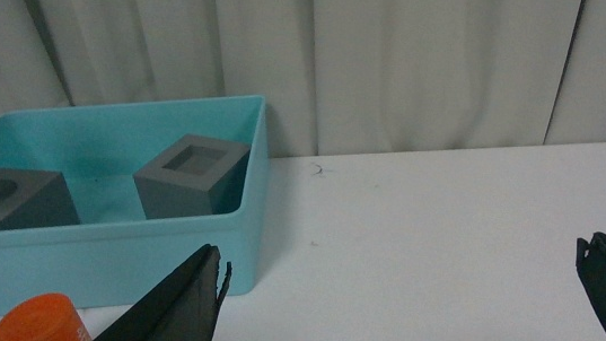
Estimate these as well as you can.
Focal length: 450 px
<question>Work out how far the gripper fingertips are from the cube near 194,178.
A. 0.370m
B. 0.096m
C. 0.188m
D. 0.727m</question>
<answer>A. 0.370m</answer>
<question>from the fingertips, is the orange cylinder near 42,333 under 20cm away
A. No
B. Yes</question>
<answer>A. No</answer>
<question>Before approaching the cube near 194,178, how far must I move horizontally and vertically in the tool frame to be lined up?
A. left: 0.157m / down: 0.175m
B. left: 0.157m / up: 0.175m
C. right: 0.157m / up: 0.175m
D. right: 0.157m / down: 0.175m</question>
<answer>A. left: 0.157m / down: 0.175m</answer>
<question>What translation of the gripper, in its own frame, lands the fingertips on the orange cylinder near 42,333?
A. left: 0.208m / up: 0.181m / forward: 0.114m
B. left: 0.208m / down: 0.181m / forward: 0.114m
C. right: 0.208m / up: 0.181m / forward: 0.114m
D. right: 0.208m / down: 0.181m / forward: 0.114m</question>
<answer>B. left: 0.208m / down: 0.181m / forward: 0.114m</answer>
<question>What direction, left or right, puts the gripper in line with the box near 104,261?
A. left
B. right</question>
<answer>A. left</answer>
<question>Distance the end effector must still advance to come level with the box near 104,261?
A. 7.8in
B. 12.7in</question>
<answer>A. 7.8in</answer>
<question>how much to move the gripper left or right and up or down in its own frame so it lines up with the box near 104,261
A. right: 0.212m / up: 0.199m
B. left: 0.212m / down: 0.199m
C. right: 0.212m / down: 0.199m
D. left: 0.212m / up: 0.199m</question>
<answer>B. left: 0.212m / down: 0.199m</answer>
